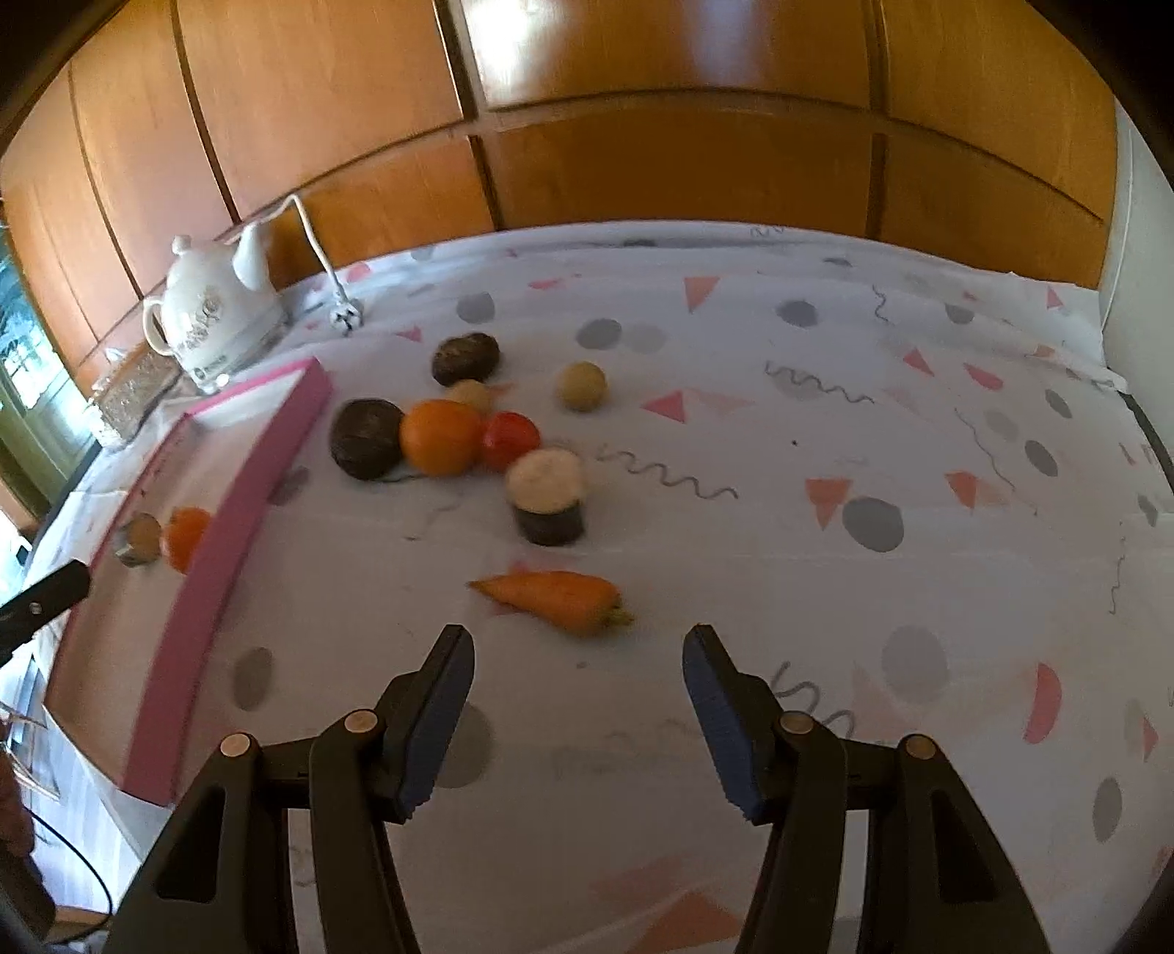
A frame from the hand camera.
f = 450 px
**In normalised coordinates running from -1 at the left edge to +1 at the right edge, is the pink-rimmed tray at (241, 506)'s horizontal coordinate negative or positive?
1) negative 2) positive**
1

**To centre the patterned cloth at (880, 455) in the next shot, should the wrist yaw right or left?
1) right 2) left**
1

